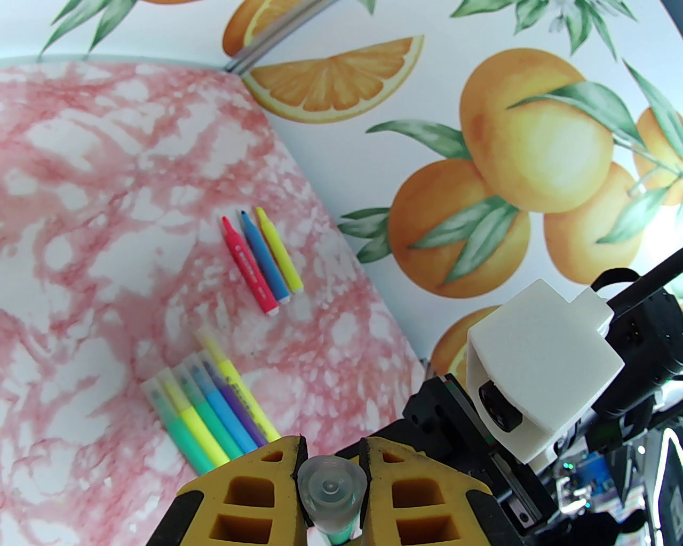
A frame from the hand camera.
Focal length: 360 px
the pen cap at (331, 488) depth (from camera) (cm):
6.8
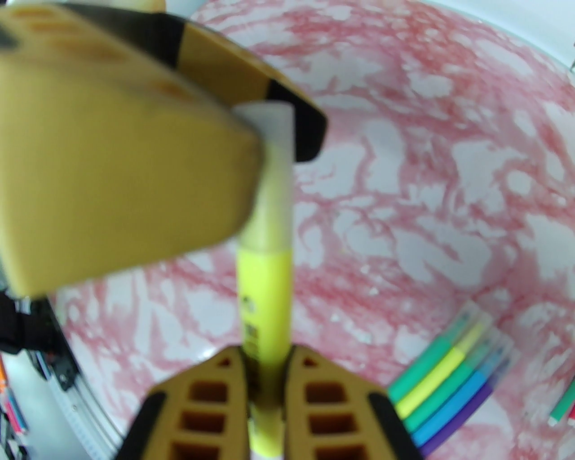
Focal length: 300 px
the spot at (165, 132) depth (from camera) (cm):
3.1
